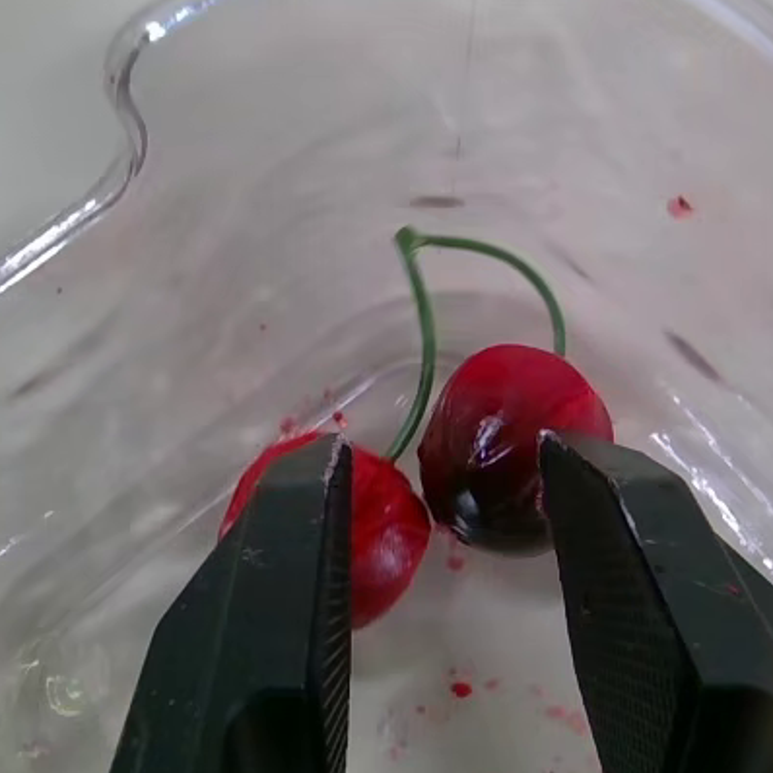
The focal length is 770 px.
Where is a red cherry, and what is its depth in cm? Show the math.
Location: (509, 393)
Edges: (448, 526), (564, 360)
Size in pixels = sqrt((564 - 448)^2 + (526 - 360)^2) = 203 px
True size ≈ 3.1 cm
Depth = focal length * true size / size in pixels = 770 * 3.1 / 203 = 11.8 cm
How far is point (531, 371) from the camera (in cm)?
11.3
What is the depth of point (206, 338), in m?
0.138
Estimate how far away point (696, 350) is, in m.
0.129
